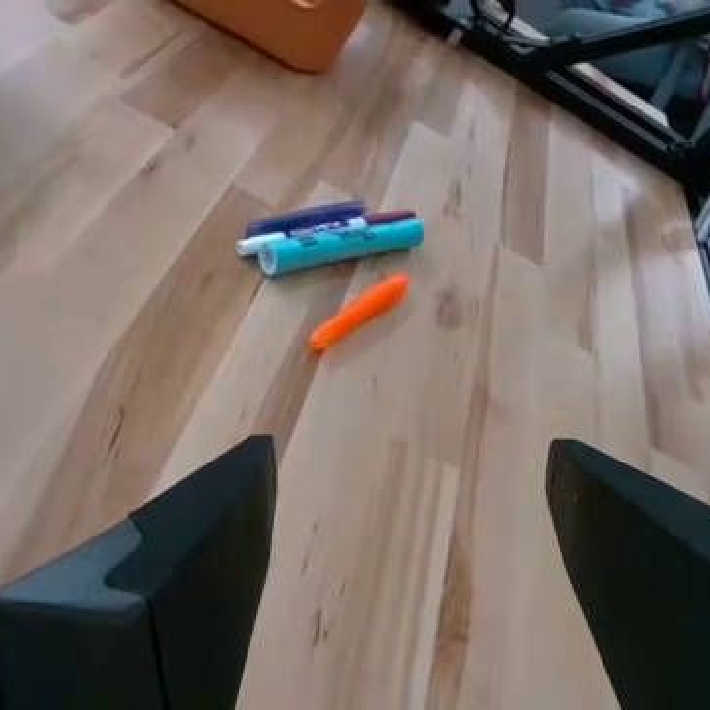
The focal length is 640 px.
> How far off is the teal marker from the hand's fingertips, in millimetres?
263mm
